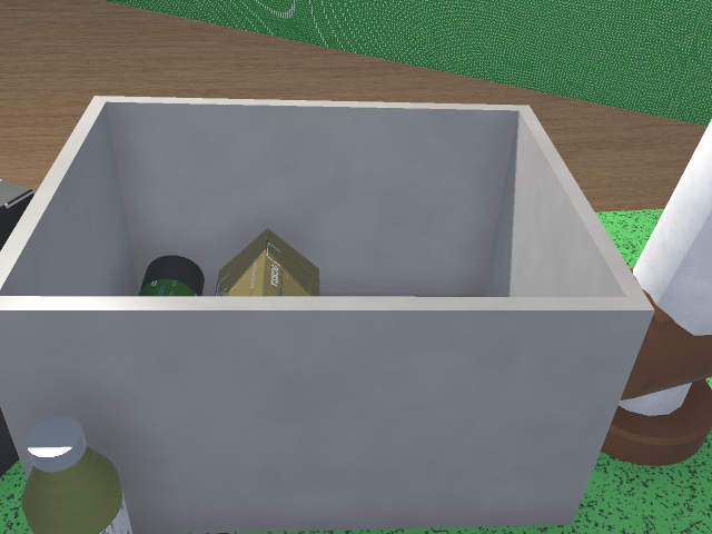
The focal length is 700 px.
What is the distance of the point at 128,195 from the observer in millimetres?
683

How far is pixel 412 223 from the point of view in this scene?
721 mm

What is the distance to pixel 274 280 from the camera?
63.2 cm

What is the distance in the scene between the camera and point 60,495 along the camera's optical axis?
40.4cm

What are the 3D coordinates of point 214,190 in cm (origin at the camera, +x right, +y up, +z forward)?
(-13.8, 7.4, 68.6)

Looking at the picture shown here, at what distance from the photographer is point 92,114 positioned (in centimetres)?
60.5

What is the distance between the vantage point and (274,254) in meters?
0.66

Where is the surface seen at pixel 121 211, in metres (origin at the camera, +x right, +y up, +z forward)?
(-0.227, 0.053, 0.682)

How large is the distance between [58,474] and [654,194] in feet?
8.02

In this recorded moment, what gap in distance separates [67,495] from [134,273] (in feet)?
1.17

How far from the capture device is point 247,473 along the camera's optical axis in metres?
0.49

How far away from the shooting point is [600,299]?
43.0 cm

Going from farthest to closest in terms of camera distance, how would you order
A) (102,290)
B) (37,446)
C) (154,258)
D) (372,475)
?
1. (154,258)
2. (102,290)
3. (372,475)
4. (37,446)

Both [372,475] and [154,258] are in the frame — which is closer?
[372,475]

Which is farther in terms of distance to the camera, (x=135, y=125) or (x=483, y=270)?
(x=483, y=270)

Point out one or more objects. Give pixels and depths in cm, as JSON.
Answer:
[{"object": "bottle", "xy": [71, 484], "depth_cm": 40.5}]

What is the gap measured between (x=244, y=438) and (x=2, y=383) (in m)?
0.15

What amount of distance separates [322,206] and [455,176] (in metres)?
0.14
